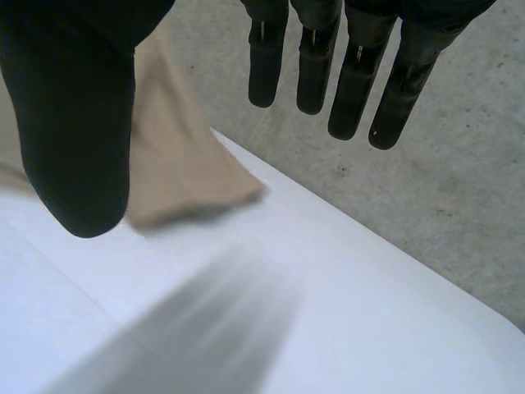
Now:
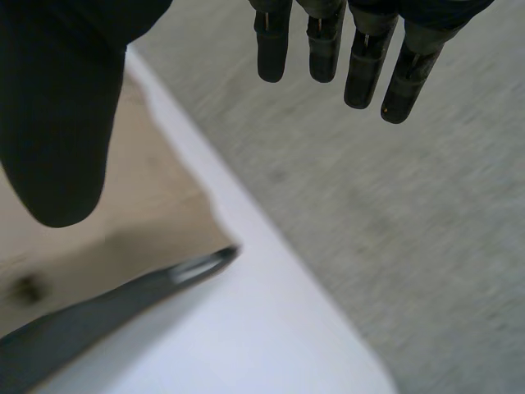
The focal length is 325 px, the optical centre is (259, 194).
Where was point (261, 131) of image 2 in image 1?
[314, 138]
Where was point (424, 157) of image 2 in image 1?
[470, 110]
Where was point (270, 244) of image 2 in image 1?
[355, 231]
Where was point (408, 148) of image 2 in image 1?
[452, 107]
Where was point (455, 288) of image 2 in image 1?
out of view
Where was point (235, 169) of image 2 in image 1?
[301, 178]
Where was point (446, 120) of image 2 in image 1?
[479, 71]
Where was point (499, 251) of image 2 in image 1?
out of view
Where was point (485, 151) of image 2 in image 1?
out of view
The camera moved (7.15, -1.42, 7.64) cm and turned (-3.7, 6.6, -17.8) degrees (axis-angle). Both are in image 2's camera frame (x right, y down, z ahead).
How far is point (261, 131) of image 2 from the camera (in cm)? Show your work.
Match in image 1: (314, 138)
Lens distortion: small
Without the rotation = (314, 138) rotated by (3.7, -6.6, 17.8) degrees = (295, 131)
Shift in x = 295 − 261 = 34 px
Pixels from centre = 295 − 259 = 36 px
Depth = (focal length × move right − pixels from centre × move ahead) / shift = (325 × 7.15 − 36 × 7.64) / 34 = (2323.75 − 275.04) / 34 = 2048.71 / 34 = 60.3 cm
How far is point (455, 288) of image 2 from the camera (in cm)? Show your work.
Match in image 1: out of view, so can't triangulate
Depth by eye ≈ 54.3 cm
